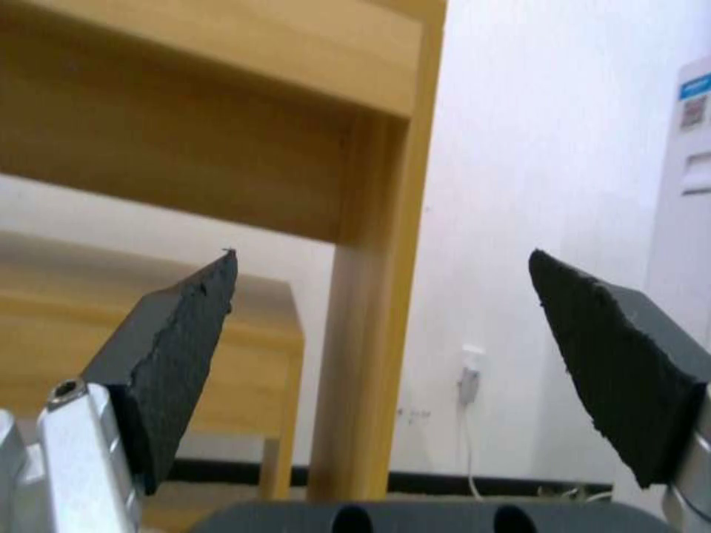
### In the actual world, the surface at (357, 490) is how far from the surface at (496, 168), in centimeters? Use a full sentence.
The surface at (357, 490) and the surface at (496, 168) sit about 97.1cm from each other.

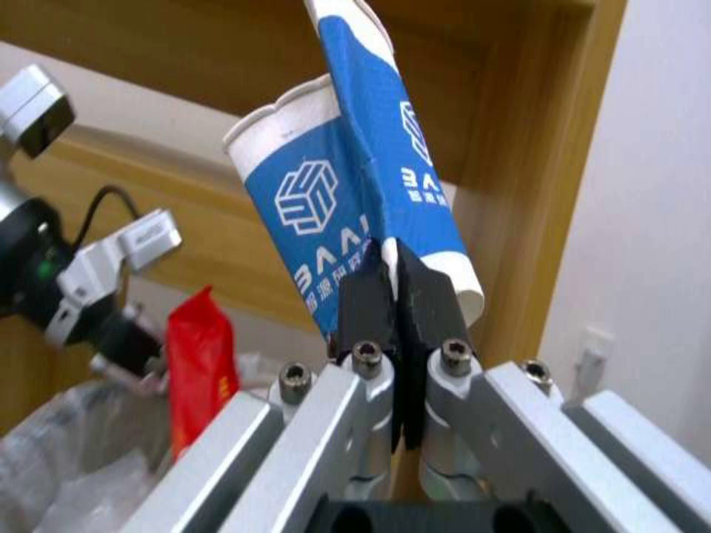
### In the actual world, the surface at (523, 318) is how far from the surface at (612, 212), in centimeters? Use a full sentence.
The surface at (523, 318) and the surface at (612, 212) sit about 84.3cm from each other.

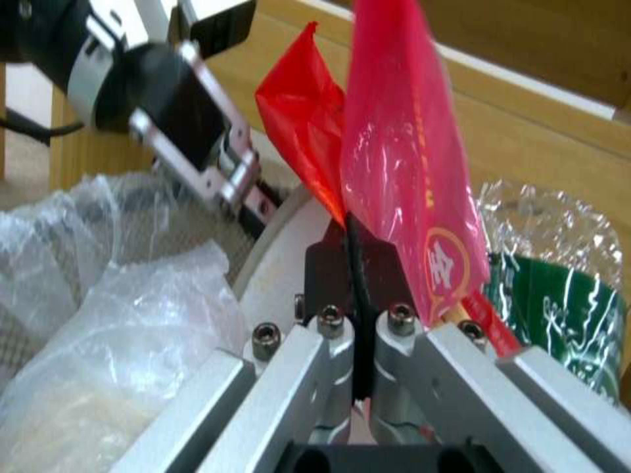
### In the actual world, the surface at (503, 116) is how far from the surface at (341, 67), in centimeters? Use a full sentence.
The surface at (503, 116) and the surface at (341, 67) sit about 12.8cm from each other.

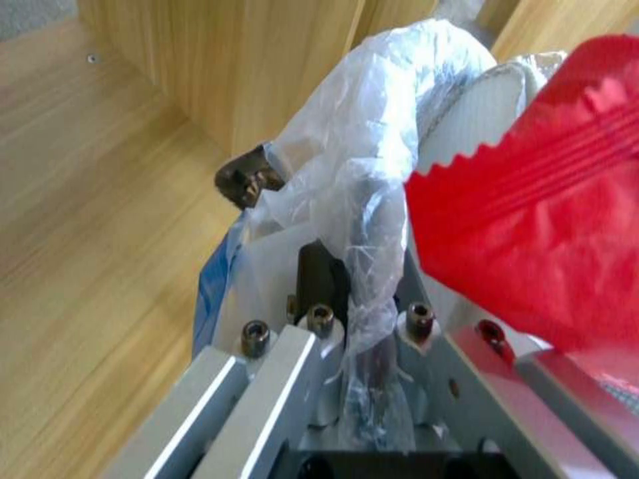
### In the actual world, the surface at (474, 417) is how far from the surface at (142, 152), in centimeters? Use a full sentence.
The surface at (474, 417) and the surface at (142, 152) sit about 44.3cm from each other.

